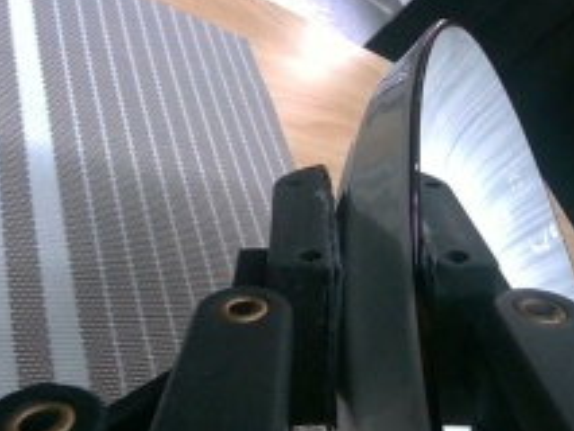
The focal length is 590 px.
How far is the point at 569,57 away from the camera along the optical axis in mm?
1522

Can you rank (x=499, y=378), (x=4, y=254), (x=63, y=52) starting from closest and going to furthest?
(x=499, y=378)
(x=4, y=254)
(x=63, y=52)

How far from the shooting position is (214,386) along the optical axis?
61mm

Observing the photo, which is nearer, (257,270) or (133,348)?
(257,270)

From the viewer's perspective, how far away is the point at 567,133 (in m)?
1.505

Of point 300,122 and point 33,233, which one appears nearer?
point 33,233

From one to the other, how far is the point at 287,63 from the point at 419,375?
0.375 metres

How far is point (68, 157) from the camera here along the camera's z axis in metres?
0.243

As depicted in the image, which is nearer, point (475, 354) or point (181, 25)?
point (475, 354)

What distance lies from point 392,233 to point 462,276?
0.042ft

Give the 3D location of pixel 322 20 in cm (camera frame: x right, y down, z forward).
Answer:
(13.7, -76.1, 225.9)

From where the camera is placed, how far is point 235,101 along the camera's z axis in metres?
0.350

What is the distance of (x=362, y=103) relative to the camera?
18.72 inches

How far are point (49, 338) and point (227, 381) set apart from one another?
0.153m

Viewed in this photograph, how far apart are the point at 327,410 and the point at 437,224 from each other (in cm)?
3.3

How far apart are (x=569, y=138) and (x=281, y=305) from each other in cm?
162.0

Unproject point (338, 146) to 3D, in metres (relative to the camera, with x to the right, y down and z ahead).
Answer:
(0.036, -0.048, 0.405)

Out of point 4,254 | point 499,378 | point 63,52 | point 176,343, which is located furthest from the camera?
point 63,52

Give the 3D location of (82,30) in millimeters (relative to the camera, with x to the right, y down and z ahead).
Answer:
(-102, -92, 292)

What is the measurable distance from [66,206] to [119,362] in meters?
0.065

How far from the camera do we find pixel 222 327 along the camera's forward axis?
7.0 cm

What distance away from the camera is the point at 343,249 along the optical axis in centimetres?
9.5

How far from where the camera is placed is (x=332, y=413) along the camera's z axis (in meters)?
0.082
